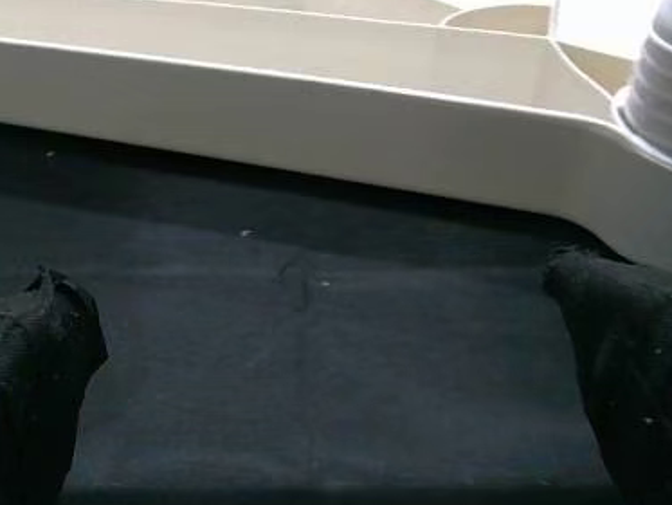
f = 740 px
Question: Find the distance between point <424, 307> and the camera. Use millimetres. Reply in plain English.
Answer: The z-distance from the camera to point <424, 307> is 192 millimetres.

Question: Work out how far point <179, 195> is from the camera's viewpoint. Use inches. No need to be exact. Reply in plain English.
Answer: Point <179, 195> has a depth from the camera of 9 inches.

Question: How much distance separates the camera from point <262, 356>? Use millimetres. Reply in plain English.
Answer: The range from the camera to point <262, 356> is 178 millimetres.

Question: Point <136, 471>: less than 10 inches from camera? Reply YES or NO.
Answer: YES

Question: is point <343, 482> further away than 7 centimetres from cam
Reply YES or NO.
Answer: YES

